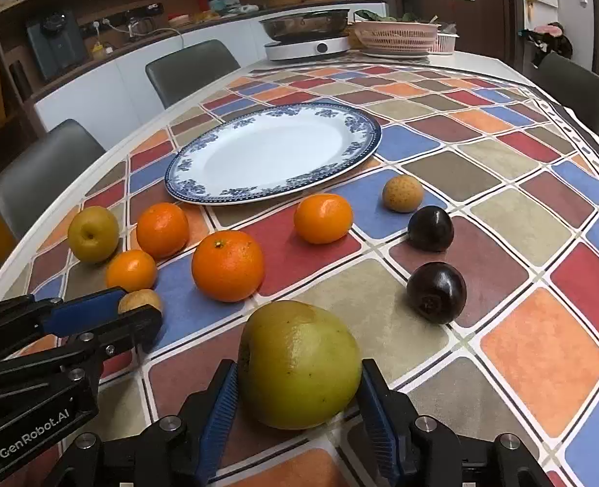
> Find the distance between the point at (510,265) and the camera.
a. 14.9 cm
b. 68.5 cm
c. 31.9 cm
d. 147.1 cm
a. 14.9 cm
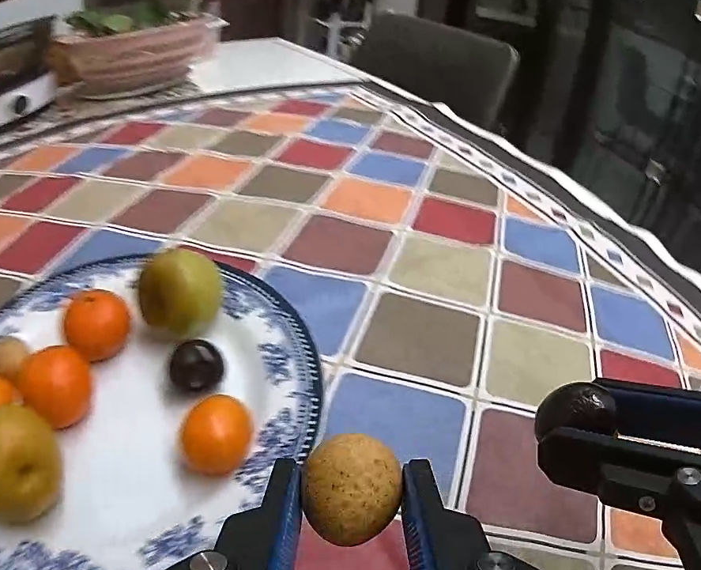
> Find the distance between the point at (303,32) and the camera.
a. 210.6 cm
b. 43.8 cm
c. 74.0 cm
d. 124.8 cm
a. 210.6 cm
